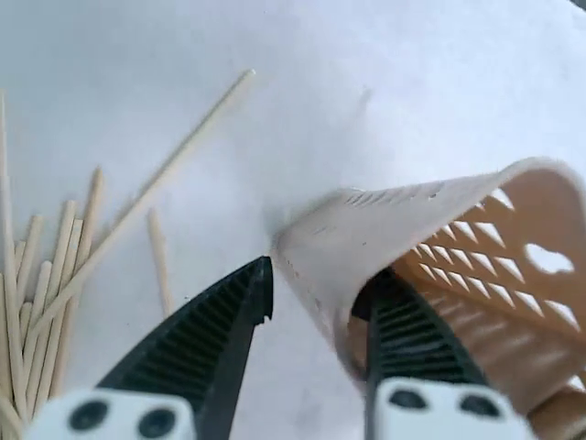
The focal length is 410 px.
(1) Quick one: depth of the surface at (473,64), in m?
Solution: 0.282 metres.
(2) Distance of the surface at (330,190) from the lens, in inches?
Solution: 10.3 inches.
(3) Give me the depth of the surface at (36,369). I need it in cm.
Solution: 22.8 centimetres.
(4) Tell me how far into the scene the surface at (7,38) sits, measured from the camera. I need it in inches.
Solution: 9.0 inches.
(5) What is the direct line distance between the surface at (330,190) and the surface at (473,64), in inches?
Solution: 5.2 inches.
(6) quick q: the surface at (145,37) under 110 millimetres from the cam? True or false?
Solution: False.
